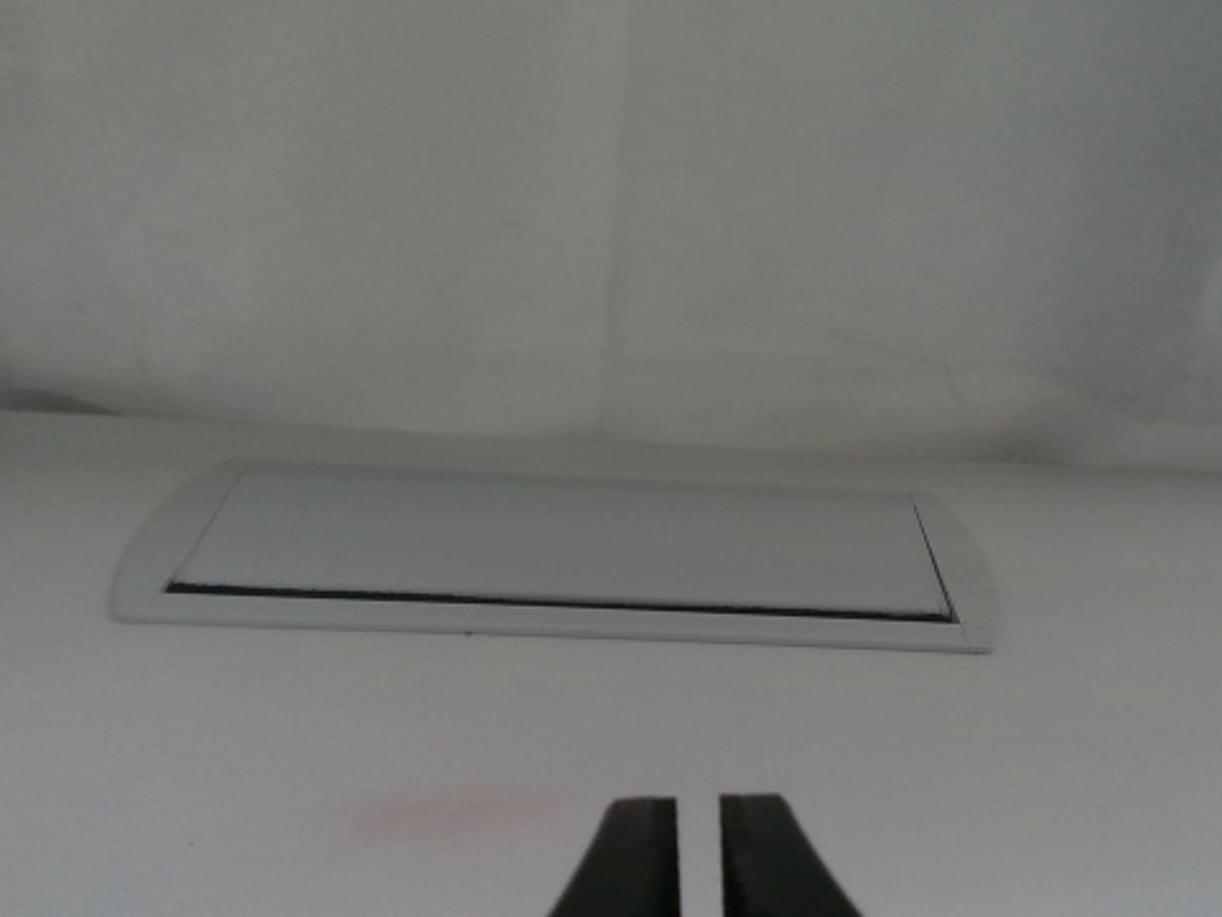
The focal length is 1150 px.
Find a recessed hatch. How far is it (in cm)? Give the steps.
Location: (291, 546)
Endpoints: (135, 540), (982, 570)
Span in the image = sqrt((982 - 135)^2 + (570 - 540)^2) = 848 px
Physical span: about 34.2 cm
Distance from the camera = focal length * physical span / span in the image = 1150 * 34.2 / 848 = 46.4 cm
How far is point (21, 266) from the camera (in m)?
0.52
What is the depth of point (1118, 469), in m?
0.59
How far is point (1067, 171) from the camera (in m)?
0.51
